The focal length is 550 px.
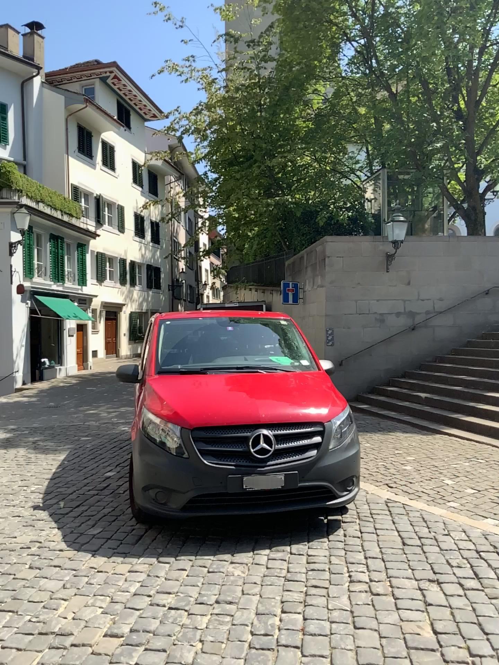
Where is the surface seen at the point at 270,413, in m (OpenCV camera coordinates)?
(0.15, 0.61, 4.08)

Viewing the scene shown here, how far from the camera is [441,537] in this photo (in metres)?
4.07

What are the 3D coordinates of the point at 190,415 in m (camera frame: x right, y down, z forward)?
(-0.45, 0.63, 4.12)

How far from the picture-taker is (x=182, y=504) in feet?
14.1

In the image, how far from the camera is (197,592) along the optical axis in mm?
3281

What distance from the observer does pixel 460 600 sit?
3170mm

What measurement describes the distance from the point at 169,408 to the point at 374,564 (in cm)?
182

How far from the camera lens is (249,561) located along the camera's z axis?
3.77 m

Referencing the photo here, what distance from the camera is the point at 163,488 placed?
4301mm

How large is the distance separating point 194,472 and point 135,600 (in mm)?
1065

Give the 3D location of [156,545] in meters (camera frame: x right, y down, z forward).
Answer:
(-0.70, 1.59, 4.09)

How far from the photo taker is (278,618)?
2973 mm

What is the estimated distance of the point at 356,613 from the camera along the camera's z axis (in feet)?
9.88

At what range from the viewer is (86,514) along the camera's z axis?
4617 mm
